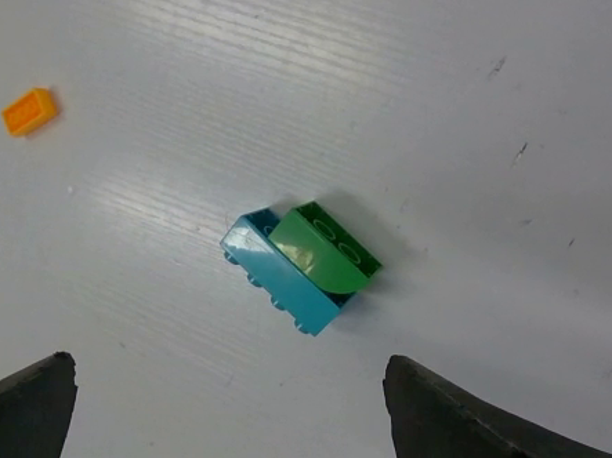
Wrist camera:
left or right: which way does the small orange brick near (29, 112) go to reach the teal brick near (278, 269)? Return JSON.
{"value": "right"}
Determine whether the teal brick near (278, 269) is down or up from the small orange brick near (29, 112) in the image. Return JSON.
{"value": "down"}
